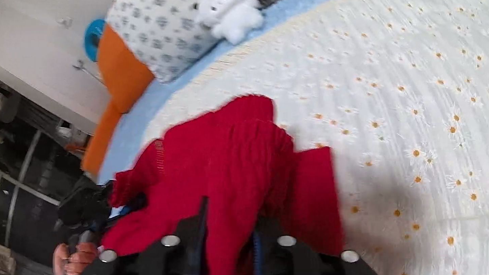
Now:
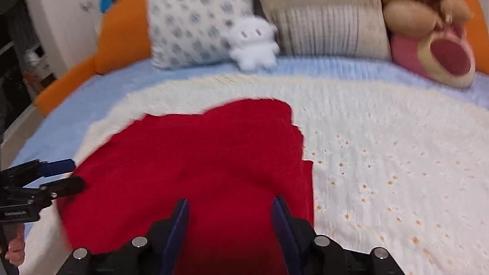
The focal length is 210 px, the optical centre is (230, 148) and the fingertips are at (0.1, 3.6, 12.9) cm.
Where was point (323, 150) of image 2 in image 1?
[345, 111]
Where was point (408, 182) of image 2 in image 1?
[475, 114]
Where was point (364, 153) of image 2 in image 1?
[402, 91]
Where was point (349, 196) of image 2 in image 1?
[395, 178]
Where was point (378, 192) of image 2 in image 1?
[438, 154]
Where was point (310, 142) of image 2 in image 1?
[325, 105]
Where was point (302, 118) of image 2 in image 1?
[311, 69]
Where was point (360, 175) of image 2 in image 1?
[406, 132]
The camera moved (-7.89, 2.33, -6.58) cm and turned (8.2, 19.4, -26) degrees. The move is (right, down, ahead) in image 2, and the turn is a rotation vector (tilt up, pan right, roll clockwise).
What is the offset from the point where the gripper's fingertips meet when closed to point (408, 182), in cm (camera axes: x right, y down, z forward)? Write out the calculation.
In image 1: (475, 114)
Lens distortion: too large to triangulate
Estimated depth ≈ 18.2 cm
Right of the camera ≈ 21.5 cm
Down from the camera ≈ 4.1 cm
Offset = (right, down, depth) − fingertips = (21.5, 4.1, 18.2) − (0.1, 3.6, 12.9) = (21.4, 0.5, 5.3) cm
Between the fingers? no
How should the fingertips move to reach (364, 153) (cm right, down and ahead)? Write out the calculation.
In image 1: (402, 91)
Lens distortion: too large to triangulate
Estimated depth ≈ 23.5 cm
Right of the camera ≈ 17.6 cm
Down from the camera ≈ 0.7 cm
Offset = (right, down, depth) − fingertips = (17.6, 0.7, 23.5) − (0.1, 3.6, 12.9) = (17.5, -2.9, 10.6) cm
Between the fingers? no
